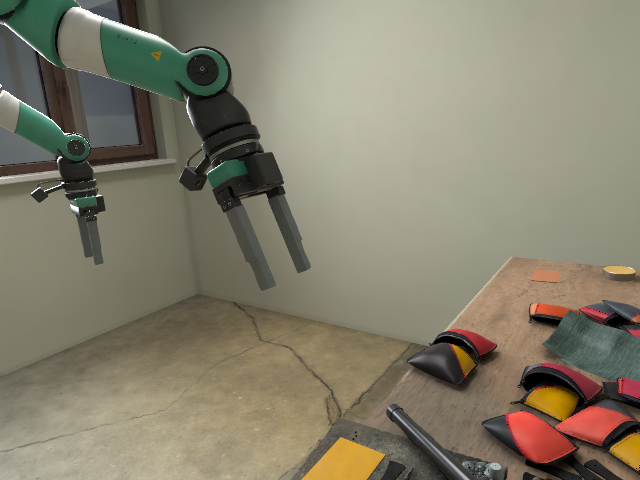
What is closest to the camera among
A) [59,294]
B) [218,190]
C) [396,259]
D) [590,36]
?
[218,190]

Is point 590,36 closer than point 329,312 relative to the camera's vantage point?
Yes

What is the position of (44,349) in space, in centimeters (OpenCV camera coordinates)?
(-149.3, 59.3, 249.2)

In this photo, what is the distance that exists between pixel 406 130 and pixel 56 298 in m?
2.061

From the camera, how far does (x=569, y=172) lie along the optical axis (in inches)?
71.38

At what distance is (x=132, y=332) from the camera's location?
2753 millimetres

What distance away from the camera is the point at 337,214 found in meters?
2.486

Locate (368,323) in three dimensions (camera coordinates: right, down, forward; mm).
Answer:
(268, 461, 2539)

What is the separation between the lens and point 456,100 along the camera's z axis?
1.993 metres

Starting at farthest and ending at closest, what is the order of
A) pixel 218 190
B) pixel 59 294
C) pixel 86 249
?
pixel 59 294, pixel 86 249, pixel 218 190

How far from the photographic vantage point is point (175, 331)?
8.950ft

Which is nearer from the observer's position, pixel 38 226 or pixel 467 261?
pixel 467 261

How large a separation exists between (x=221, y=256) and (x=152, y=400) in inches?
48.30

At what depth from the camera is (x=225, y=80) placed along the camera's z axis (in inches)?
20.54

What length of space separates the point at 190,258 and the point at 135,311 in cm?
52.9

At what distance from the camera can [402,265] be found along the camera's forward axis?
2.334 m

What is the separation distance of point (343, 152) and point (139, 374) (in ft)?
4.943

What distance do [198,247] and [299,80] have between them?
1.406 m

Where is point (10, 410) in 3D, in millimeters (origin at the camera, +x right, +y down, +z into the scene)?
(-1363, 751, 2026)

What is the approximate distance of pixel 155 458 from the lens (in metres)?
1.667

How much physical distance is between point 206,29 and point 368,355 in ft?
6.792

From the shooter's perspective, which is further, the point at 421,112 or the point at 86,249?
the point at 421,112

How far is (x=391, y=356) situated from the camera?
7.478ft
